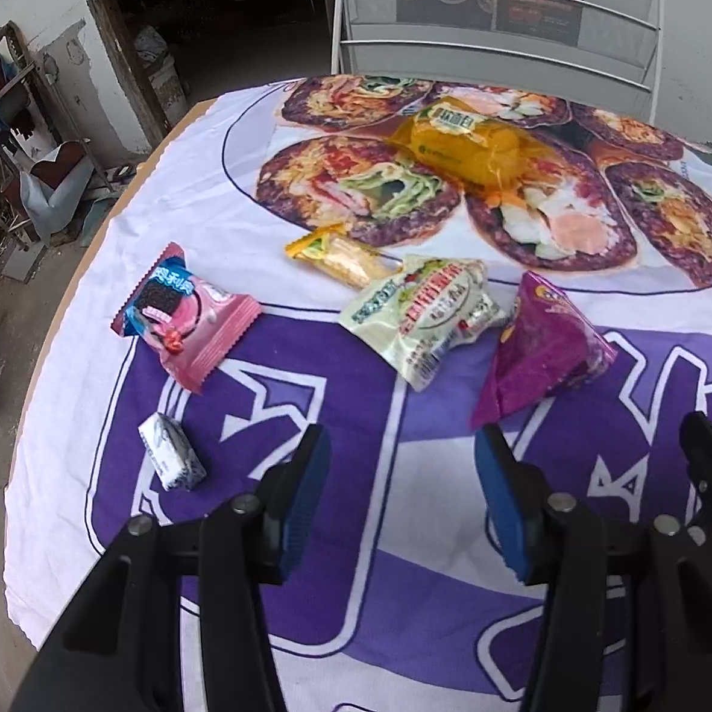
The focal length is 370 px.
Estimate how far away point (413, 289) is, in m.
0.159
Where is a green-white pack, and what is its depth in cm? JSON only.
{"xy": [426, 315], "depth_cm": 15.4}
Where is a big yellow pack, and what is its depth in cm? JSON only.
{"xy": [468, 146], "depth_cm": 20.3}
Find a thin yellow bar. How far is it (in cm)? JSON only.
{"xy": [342, 258], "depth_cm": 18.4}
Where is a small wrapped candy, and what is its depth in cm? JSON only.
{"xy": [173, 460], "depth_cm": 13.6}
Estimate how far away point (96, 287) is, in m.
0.211
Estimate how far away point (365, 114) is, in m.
0.278
